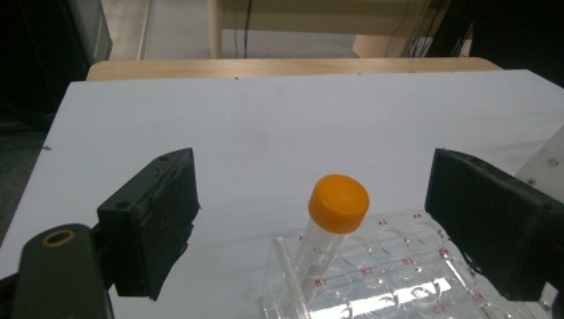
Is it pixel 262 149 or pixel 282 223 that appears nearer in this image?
pixel 282 223

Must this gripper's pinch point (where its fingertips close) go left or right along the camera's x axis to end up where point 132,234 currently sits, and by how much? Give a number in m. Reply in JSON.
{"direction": "left", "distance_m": 0.042}

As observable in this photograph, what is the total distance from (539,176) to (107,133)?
448 mm

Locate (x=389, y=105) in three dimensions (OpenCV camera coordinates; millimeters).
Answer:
(151, -76, 406)

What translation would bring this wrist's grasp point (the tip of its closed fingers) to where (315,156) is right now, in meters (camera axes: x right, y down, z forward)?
(0.027, -0.011, 0.193)

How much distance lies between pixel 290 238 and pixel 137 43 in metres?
2.295

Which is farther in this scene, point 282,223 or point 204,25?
point 204,25

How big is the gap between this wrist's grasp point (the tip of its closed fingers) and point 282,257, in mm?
48

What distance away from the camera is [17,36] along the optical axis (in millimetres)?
984

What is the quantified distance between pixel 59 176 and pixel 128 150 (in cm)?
5.8

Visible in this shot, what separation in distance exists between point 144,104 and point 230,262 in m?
0.222

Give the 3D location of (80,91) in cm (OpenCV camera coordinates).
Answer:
(-23.6, -8.0, 33.6)

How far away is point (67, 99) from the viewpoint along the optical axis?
0.321 metres

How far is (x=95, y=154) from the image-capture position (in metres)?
0.266

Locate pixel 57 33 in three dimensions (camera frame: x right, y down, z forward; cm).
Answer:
(-84.4, -47.5, 108.0)

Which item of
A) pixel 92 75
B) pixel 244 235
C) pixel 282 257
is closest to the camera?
pixel 282 257

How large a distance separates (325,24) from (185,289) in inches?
63.80

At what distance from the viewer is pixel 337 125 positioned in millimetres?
353

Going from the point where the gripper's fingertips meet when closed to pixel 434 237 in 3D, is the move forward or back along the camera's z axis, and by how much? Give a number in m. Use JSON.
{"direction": "forward", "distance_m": 0.048}

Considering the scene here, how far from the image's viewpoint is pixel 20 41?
3.266 feet

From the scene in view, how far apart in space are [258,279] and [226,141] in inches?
5.96

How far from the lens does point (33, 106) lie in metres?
1.158

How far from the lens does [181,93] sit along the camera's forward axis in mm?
359

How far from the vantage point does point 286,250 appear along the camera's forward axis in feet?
0.461

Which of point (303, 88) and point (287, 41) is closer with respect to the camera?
point (303, 88)

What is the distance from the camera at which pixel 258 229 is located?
0.232m

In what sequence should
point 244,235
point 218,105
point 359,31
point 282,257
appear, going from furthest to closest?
point 359,31 → point 218,105 → point 244,235 → point 282,257
